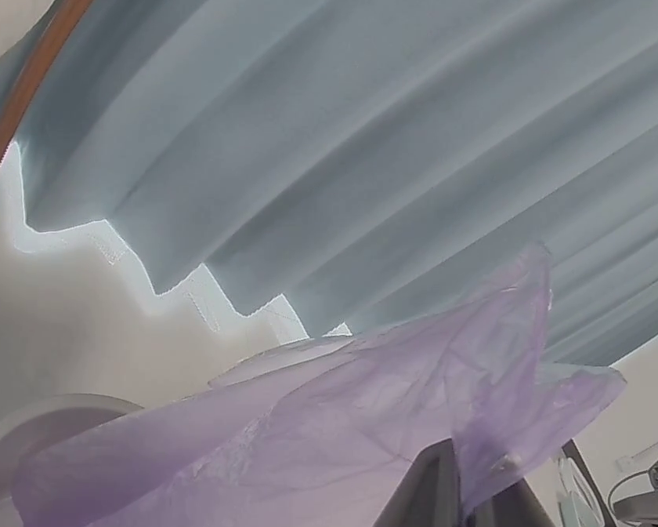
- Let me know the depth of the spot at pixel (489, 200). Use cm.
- About 71.4 centimetres.
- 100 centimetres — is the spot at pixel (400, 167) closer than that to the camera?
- yes
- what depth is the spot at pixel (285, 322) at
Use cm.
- That's 93.1 centimetres.
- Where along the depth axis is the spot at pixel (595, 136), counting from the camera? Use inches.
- Depth: 24.2 inches.
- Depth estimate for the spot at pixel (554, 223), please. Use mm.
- Maybe 807 millimetres.
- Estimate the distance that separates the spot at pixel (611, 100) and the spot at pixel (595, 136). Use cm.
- Looks like 7.8 centimetres.
